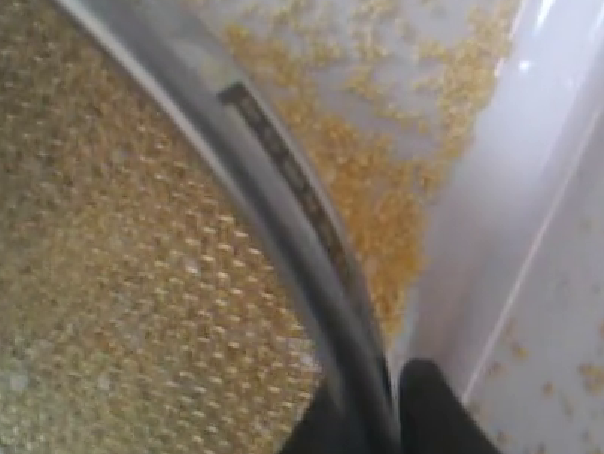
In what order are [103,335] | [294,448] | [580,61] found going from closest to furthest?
1. [294,448]
2. [580,61]
3. [103,335]

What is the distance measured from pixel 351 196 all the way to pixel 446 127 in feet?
0.061

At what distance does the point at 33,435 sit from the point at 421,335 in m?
0.073

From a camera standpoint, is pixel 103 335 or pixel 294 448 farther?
pixel 103 335

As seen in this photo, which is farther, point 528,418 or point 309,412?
point 528,418

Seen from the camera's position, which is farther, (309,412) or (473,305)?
(473,305)

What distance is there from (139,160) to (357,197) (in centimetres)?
3.6

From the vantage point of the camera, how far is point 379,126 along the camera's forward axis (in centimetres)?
11.5

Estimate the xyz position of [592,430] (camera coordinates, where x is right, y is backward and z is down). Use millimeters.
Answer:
(53, -132, 37)

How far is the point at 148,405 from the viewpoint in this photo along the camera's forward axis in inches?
5.24

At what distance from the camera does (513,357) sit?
130 millimetres

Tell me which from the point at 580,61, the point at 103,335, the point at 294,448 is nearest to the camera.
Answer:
the point at 294,448

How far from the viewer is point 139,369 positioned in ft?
0.433

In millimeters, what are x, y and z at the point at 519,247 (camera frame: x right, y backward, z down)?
(37, -122, 3)

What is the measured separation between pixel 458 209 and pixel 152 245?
52 millimetres

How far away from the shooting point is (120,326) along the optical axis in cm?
13.1

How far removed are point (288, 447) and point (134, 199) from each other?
5.4cm

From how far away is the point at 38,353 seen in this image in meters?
0.134

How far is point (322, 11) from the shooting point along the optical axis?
0.113 meters

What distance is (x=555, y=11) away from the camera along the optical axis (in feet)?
0.358

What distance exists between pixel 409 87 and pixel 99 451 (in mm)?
85

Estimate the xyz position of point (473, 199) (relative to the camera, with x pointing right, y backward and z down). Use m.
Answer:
(0.028, -0.118, -0.004)

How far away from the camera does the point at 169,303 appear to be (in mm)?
129
